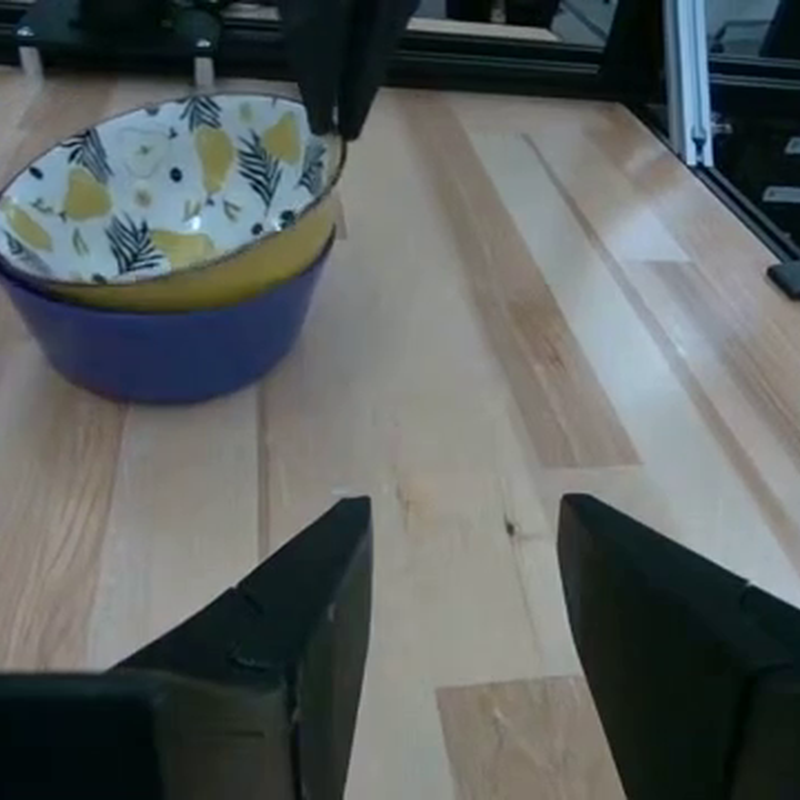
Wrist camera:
(1) how much sideways and how much vertical for the gripper to target the patterned bowl at pixel (x=172, y=212)
I need it in centimetres. Return JSON. Positive means right and down.
Solution: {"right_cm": -10.3, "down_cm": -3.1}
(2) how far away is the solid blue mini bowl at pixel (x=176, y=356) from the camera in this shot
I need it in centimetres. Return JSON.
Solution: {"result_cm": 22.7}
(3) Where is the solid blue mini bowl at pixel (x=176, y=356) left-right relative to the gripper fingers, and how far, in centimetres? Return JSON. Positive means right.
Solution: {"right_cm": -8.4}
(4) how far till the fingertips are even with the patterned bowl at pixel (x=172, y=212)
I need it in centimetres. Return JSON.
Solution: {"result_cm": 19.5}
